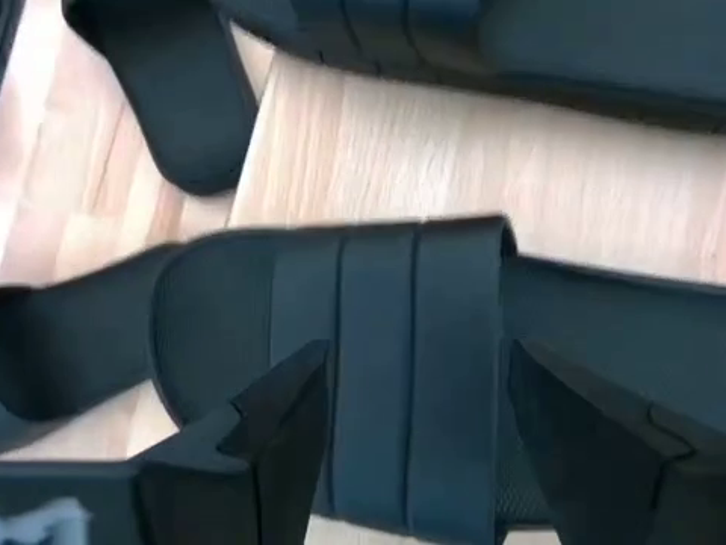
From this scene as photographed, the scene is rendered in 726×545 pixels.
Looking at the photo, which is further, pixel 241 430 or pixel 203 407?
pixel 203 407

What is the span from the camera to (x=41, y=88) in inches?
15.66

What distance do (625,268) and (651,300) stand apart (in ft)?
0.111

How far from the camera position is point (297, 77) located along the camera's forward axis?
0.217 meters

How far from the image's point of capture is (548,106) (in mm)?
205

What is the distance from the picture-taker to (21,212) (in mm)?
388

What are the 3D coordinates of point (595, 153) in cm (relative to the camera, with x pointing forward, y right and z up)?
(20.1, 9.8, 5.0)

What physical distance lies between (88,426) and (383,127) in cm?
31.4

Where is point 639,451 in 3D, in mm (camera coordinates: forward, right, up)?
(60, 35, -23)

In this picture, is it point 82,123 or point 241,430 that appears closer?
point 241,430

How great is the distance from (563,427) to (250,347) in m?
0.128

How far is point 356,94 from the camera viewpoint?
0.214m

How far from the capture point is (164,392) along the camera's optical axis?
0.602ft

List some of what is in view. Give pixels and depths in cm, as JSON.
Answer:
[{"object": "ribbed strap", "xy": [400, 348], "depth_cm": 14.8}]

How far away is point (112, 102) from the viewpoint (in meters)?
0.388

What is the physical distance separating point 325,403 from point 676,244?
0.562 feet

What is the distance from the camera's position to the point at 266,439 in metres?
0.062

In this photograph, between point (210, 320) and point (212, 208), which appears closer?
point (210, 320)
